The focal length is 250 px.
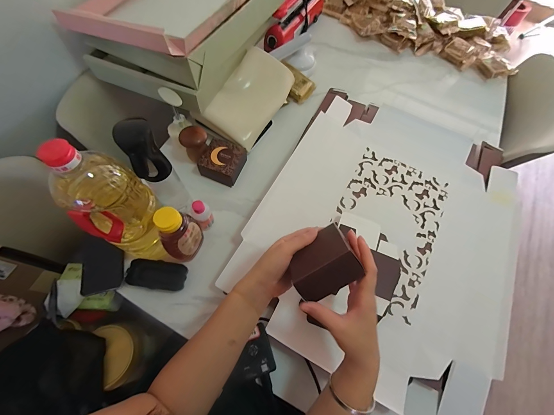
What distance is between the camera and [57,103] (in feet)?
1.942

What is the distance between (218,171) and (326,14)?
76.1 centimetres

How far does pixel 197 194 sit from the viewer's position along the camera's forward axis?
1.905 ft

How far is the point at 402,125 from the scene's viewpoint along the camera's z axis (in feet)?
2.252

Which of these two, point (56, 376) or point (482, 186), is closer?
point (56, 376)

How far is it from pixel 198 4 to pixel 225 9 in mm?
311

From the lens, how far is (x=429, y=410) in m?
0.434

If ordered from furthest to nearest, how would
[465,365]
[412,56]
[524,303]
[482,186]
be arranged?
[524,303]
[412,56]
[482,186]
[465,365]

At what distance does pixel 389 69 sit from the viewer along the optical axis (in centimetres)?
80.7

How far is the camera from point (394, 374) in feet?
1.456

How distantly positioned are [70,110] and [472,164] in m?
0.976

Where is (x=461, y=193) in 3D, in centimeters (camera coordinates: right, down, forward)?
(46.0, -3.5, 63.2)

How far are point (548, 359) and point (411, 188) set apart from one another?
1248 millimetres

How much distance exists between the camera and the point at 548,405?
1046 millimetres

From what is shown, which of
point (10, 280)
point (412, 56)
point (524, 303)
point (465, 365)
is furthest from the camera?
point (524, 303)

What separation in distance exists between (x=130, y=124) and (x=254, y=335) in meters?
0.387

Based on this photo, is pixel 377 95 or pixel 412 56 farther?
pixel 412 56

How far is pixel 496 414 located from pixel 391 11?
160.8 cm

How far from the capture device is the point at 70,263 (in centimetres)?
61.7

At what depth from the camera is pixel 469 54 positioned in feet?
2.678

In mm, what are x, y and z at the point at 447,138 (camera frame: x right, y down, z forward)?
(447, -182, 665)

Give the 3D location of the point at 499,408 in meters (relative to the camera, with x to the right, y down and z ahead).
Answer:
(0.919, 0.833, 1.047)
